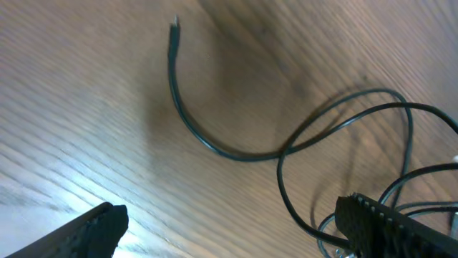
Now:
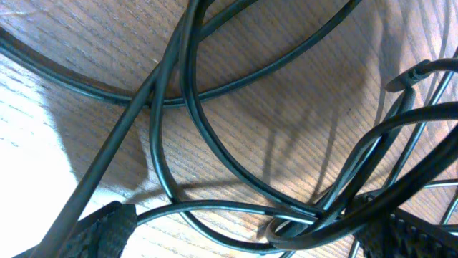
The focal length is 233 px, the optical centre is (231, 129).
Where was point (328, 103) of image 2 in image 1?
[326, 164]
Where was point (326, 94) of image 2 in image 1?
[324, 159]
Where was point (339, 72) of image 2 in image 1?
[328, 146]
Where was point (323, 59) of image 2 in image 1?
[317, 141]
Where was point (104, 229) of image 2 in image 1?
on the gripper
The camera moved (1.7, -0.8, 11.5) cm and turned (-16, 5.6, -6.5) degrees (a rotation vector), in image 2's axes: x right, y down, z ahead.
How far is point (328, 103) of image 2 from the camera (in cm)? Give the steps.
In image 1: (326, 164)
Lens distortion: small
With the camera's turn undone = (326, 164) rotated by (16, -5.6, 6.5) degrees = (299, 107)
Disparity in x = 299 - 328 = -29 px
Pixels from centre = 299 - 231 = 68 px
Depth = (focal length * move right - pixels from centre * move ahead) / disparity = (233 * 1.7 - 68 * 11.5) / (-29) = (396.1 - 782) / (-29) = -385.9 / (-29) = 13.3 cm
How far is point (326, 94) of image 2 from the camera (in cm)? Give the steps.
In image 1: (324, 159)
Lens distortion: small
With the camera's turn undone = (324, 159) rotated by (16, -5.6, 6.5) degrees = (298, 102)
Disparity in x = 298 - 326 = -28 px
Pixels from centre = 298 - 231 = 67 px
Depth = (focal length * move right - pixels from centre * move ahead) / disparity = (233 * 1.7 - 67 * 11.5) / (-28) = (396.1 - 770.5) / (-28) = -374.4 / (-28) = 13.4 cm
